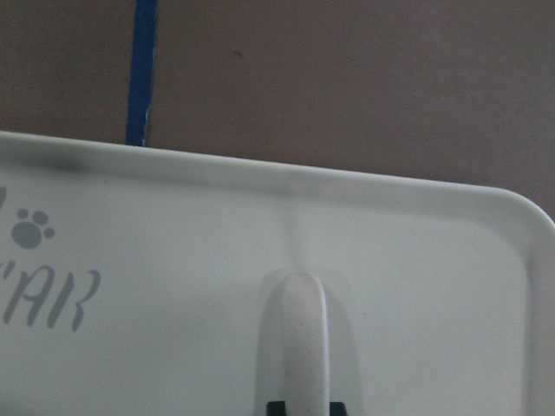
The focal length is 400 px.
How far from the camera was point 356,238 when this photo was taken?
16.9cm

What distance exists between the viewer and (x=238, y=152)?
0.172m

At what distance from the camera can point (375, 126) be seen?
178mm

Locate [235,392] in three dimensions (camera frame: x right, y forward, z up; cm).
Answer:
(-1.7, 15.9, -7.2)

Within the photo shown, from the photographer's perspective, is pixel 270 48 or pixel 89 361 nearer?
pixel 89 361

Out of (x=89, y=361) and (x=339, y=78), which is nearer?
(x=89, y=361)

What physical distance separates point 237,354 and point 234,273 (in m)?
0.032

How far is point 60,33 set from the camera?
17.3cm

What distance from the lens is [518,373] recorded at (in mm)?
163

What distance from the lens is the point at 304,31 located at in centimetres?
18.1

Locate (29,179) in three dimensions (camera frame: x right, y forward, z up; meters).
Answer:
(-0.101, 0.164, 0.012)

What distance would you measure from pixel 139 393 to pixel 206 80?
0.431 feet

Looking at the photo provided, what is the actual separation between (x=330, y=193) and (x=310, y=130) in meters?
0.030

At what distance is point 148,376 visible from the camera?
0.158 metres

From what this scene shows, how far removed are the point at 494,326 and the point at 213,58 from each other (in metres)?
0.164

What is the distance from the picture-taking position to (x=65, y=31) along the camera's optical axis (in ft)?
0.569

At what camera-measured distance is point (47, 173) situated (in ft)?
0.541

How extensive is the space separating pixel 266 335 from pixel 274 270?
26 mm

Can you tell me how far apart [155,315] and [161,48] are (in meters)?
0.114

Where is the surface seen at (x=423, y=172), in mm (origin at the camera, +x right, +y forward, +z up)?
(64, 177, 17)
